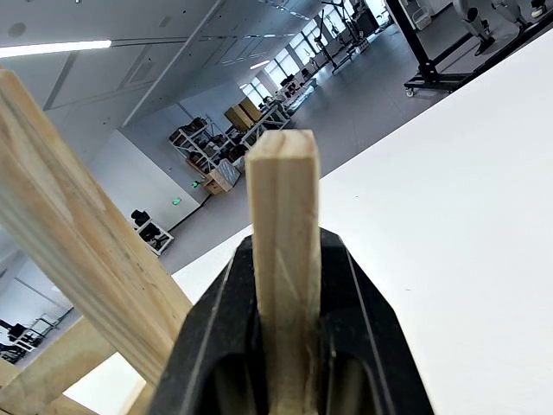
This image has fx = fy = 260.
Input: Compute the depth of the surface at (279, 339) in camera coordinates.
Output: roughly 2.4 inches
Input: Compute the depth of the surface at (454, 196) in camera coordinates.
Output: roughly 8.7 inches
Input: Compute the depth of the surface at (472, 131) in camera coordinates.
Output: roughly 10.4 inches
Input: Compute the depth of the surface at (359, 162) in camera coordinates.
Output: roughly 15.1 inches
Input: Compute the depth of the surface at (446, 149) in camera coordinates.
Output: roughly 10.7 inches
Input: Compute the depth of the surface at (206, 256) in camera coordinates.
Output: roughly 22.7 inches
